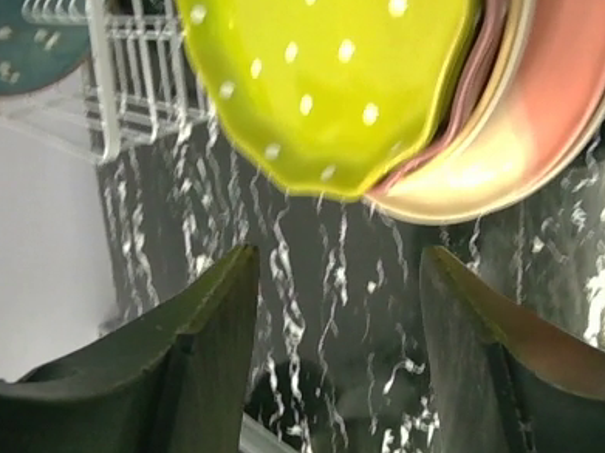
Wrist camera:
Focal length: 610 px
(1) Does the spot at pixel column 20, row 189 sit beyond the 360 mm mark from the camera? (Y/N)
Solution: Y
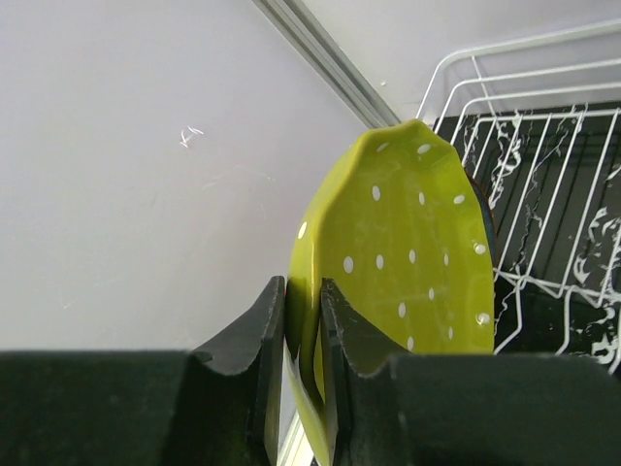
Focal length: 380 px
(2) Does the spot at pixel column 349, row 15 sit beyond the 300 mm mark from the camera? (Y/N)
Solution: Y
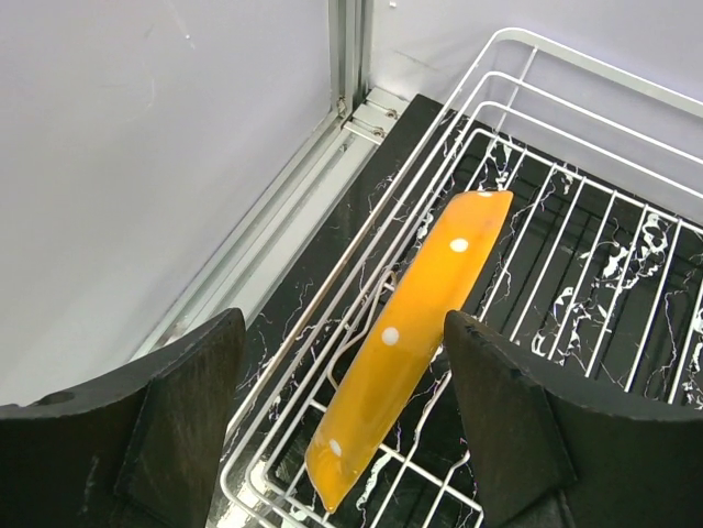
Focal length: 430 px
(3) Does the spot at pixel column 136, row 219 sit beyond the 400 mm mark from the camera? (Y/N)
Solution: N
